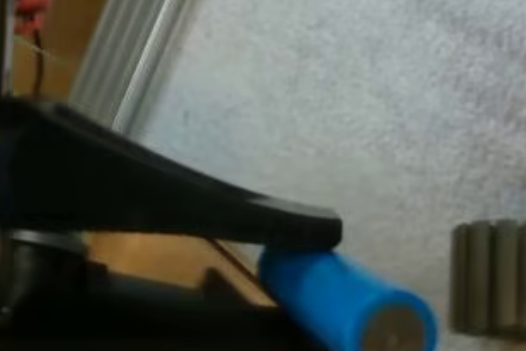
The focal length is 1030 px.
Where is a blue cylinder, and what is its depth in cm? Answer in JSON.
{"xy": [371, 322], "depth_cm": 19.0}
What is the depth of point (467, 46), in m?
0.47
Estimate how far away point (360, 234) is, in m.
0.49
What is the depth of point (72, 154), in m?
0.20
